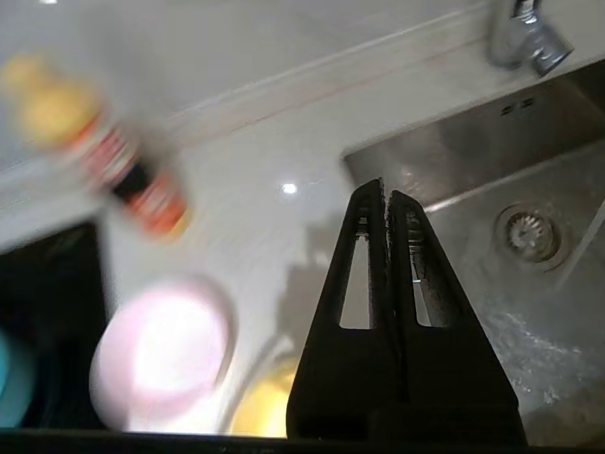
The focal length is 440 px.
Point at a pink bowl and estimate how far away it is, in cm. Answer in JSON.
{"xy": [163, 346], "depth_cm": 43.6}
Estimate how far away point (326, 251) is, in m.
0.479
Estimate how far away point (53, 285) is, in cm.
49.2
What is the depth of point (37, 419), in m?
0.417
